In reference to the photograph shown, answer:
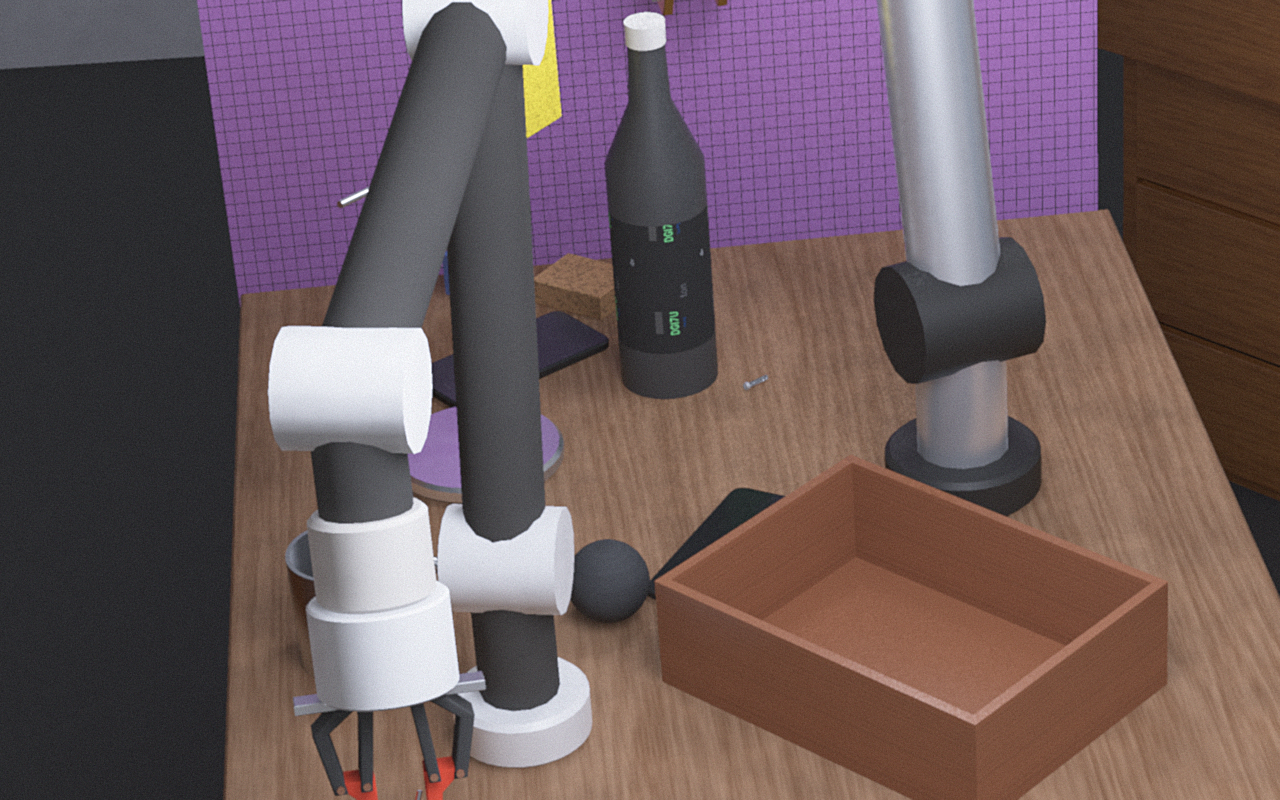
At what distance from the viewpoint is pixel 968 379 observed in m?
2.50

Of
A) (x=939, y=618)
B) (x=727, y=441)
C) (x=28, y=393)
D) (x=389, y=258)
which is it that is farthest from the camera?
(x=28, y=393)

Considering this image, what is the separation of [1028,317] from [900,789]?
39.3cm

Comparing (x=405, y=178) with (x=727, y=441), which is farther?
(x=727, y=441)

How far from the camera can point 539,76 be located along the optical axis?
2548 millimetres

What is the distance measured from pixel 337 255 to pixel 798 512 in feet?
2.37

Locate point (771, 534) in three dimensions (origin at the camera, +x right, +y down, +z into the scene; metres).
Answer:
(0.090, 0.092, 2.418)

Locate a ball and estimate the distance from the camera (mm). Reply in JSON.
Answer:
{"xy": [609, 581], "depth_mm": 2419}

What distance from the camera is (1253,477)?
3.74 m

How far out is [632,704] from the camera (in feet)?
7.77

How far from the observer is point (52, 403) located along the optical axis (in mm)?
4099

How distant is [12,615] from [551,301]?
1.08 m

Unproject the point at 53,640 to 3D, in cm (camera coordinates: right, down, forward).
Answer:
(-60.9, 25.0, 366.3)

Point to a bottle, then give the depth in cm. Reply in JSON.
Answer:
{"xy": [659, 231], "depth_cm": 264.8}

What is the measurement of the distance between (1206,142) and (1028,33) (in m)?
0.67

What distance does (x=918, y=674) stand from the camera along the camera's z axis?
7.780ft

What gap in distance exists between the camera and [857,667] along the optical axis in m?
2.25

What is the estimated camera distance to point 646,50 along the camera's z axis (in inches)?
102.34

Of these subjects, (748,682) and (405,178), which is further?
(748,682)
